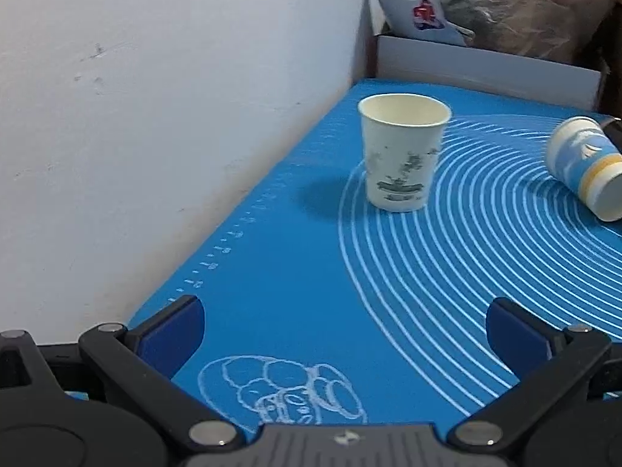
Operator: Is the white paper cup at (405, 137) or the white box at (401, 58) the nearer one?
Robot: the white paper cup
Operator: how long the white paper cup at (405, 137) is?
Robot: about 3.8 inches
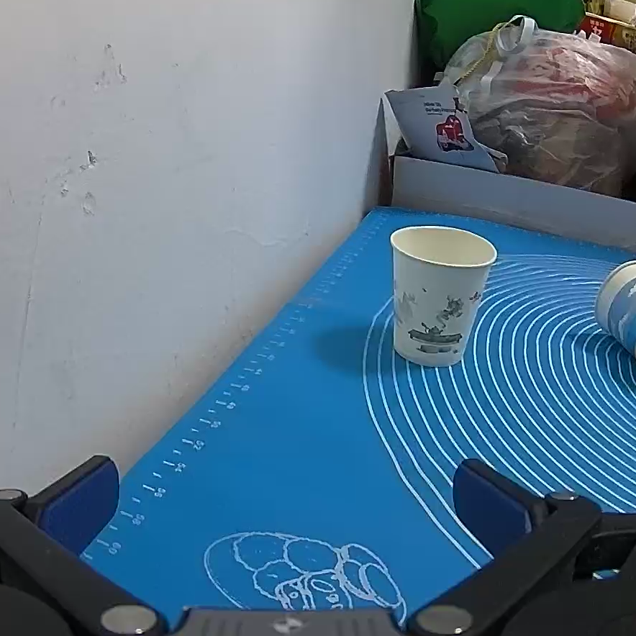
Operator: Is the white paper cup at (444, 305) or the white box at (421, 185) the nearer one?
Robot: the white paper cup
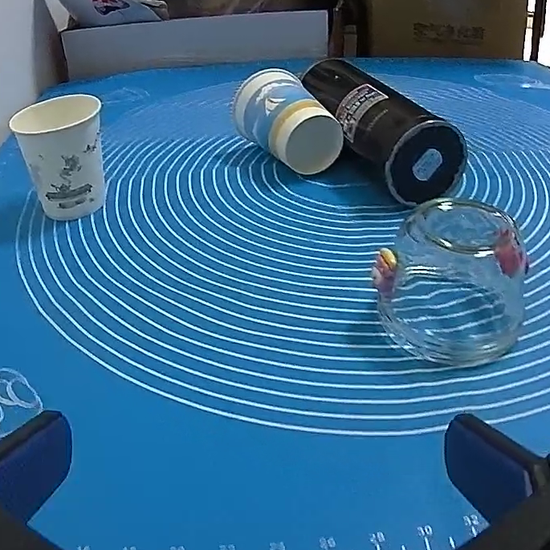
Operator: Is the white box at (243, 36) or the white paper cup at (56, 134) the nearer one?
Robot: the white paper cup
